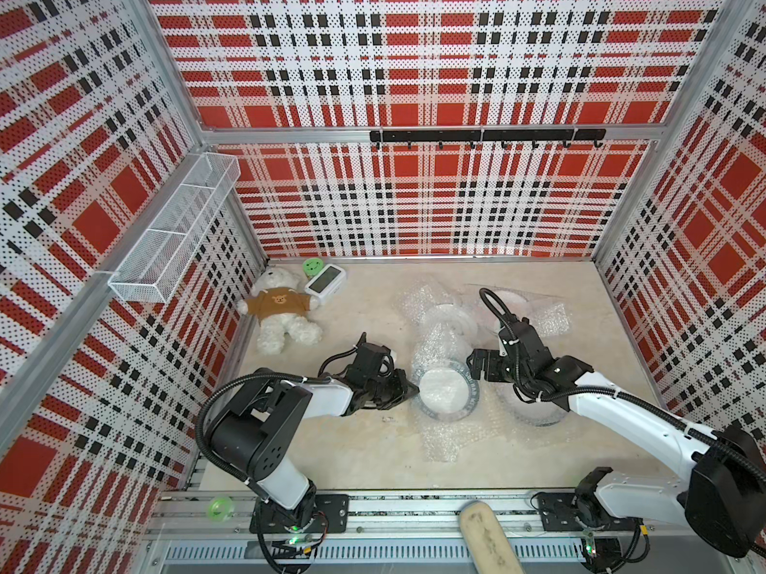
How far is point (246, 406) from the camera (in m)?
0.484
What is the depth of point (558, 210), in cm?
113.8
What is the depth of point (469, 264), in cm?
125.0
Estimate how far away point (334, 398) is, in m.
0.647
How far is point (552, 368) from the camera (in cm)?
60.5
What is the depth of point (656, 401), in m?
0.951
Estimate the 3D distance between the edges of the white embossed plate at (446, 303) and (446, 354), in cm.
18.0
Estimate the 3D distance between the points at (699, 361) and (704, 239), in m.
0.288
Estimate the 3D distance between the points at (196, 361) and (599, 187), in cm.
122.8
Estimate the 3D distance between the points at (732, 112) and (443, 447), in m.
0.962
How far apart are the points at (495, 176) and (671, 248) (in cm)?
50.3
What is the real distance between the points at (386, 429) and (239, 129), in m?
0.846
